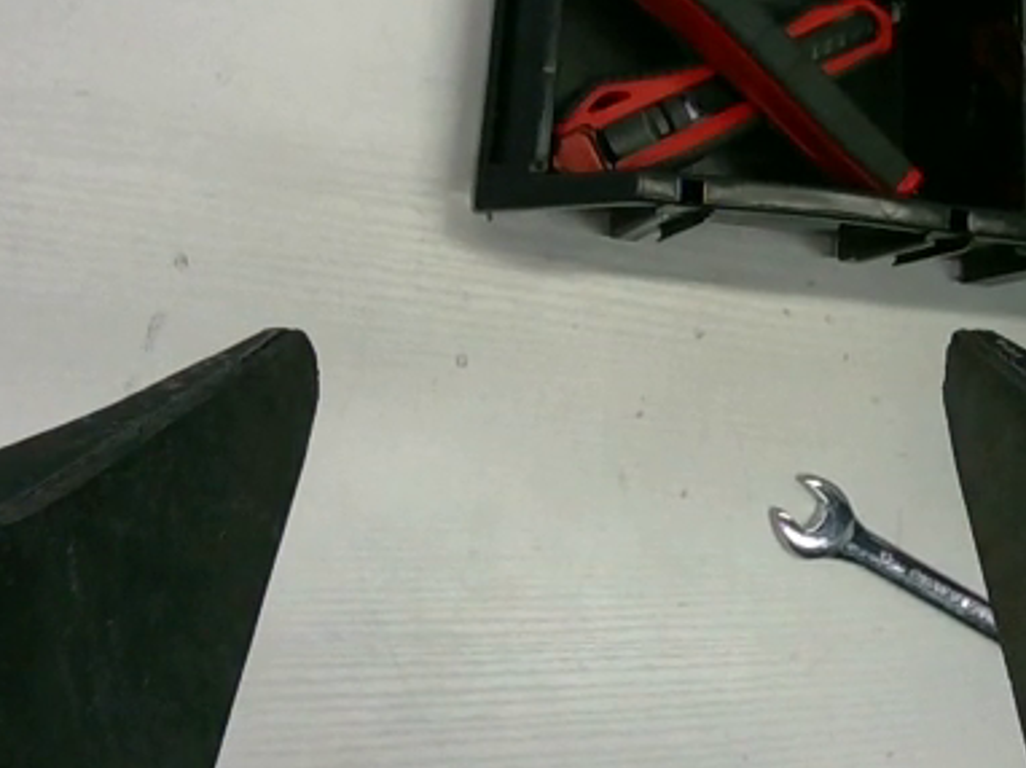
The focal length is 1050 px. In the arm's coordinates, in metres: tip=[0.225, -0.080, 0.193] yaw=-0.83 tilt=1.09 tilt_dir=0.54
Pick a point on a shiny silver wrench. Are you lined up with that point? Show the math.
Shiny silver wrench: pixel (831, 530)
Going straight down, the gripper lands at: (435, 387)
Offset right in the image: about 0.142 m
Offset up in the image: about -0.052 m
Image right, in the arm's axes = (cos(yaw), sin(yaw)) = (cos(-0.83), sin(-0.83)) = (0.675, -0.738)
Image up, in the arm's axes = (-sin(yaw), cos(yaw)) = (0.738, 0.675)
Move = offset right * image right + offset up * image up = 0.142 * (0.675, -0.738) + (-0.052) * (0.738, 0.675) = (0.057, -0.140) m
Target = tip + move = (0.225, -0.080) + (0.057, -0.140) = (0.282, -0.220) m
Distance to move = sqrt(0.057^2 + (-0.140)^2) = 0.151 m
Lined up (within 0.02 m)? 0.151 >= 0.02, so no
